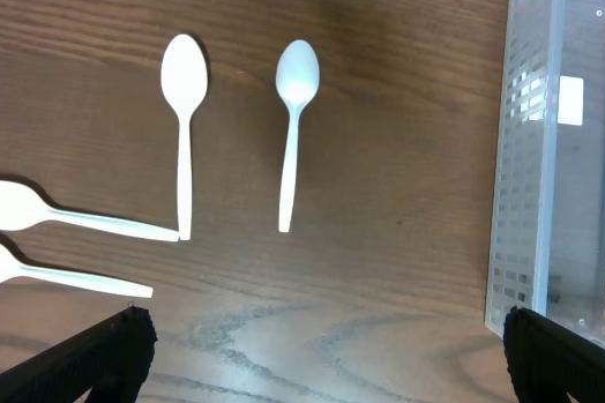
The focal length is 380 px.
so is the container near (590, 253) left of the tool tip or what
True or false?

false

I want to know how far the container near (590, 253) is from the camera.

33.9 centimetres.

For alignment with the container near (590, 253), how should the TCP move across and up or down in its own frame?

Right by 24.3 centimetres, down by 12.4 centimetres.

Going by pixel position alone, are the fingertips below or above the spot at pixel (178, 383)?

Above.

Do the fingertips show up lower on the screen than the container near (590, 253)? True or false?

True.

